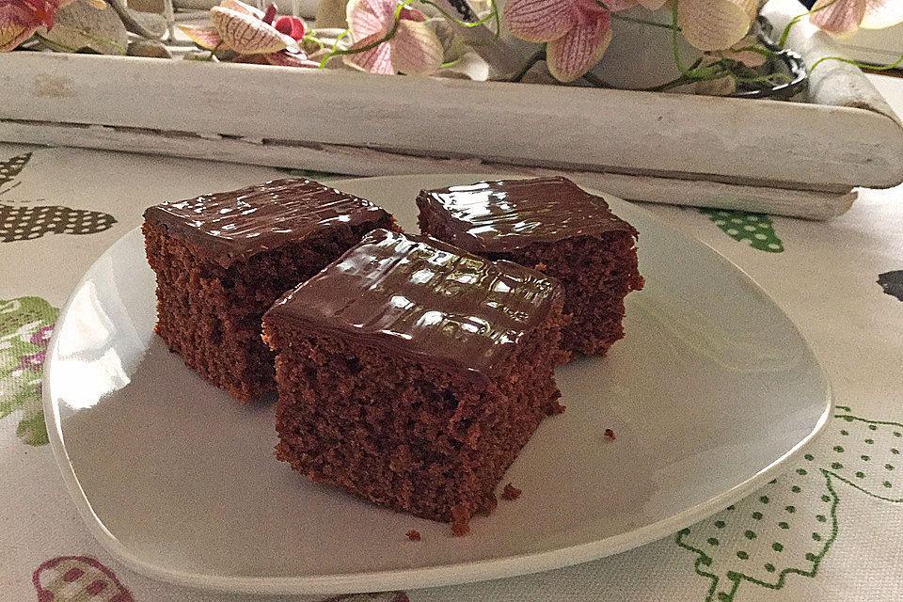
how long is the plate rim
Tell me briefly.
Roughly 0.166 m at its longest.
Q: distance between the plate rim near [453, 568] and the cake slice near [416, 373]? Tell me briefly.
About 0.047 m apart.
